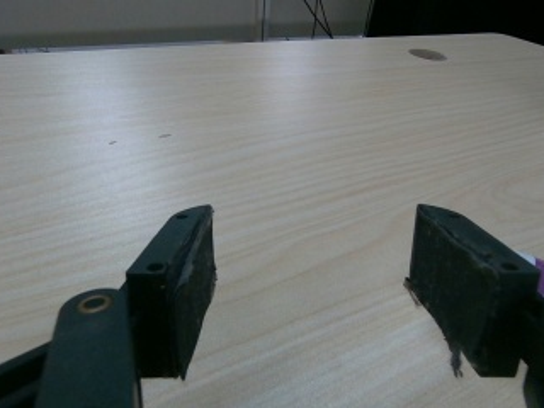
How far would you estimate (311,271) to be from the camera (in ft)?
0.541

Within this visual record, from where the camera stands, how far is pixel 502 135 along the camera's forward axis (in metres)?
0.293

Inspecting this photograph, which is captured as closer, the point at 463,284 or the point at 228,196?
the point at 463,284

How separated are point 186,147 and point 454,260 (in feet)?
0.633

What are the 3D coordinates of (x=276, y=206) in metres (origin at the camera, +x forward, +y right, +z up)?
(0.199, 0.002, -0.001)

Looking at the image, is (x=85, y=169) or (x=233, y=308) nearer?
(x=233, y=308)

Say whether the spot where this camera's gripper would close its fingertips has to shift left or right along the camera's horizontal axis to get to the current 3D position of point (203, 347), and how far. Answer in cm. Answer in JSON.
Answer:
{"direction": "left", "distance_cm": 3.8}

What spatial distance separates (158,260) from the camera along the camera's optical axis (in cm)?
7.2

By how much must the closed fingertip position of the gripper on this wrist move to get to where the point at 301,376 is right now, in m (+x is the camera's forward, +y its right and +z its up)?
(0.014, -0.003, -0.052)

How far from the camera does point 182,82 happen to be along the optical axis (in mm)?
324

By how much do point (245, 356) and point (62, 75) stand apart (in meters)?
0.297

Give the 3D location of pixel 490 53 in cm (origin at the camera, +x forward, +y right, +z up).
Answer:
(50.3, 30.6, 21.1)

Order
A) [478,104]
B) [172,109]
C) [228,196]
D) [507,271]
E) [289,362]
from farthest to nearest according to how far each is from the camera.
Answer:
[478,104], [172,109], [228,196], [289,362], [507,271]

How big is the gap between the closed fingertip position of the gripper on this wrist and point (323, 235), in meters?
0.073

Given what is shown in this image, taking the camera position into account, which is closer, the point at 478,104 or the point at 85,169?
the point at 85,169

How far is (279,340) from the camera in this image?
0.449 feet

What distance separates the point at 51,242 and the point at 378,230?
0.155 m

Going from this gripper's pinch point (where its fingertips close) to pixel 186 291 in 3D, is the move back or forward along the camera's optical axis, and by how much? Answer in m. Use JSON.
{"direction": "back", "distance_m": 0.037}

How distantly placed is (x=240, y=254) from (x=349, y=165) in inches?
4.12

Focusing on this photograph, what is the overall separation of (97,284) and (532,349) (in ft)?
0.476

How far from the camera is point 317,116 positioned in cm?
29.1

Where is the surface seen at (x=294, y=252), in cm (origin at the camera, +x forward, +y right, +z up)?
(17.3, 1.1, -2.3)

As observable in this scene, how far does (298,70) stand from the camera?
37.3cm

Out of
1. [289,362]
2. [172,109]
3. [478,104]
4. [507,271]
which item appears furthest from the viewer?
[478,104]

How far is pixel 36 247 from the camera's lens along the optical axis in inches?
6.42

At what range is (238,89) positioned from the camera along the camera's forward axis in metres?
0.323

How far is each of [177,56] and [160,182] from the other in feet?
0.723
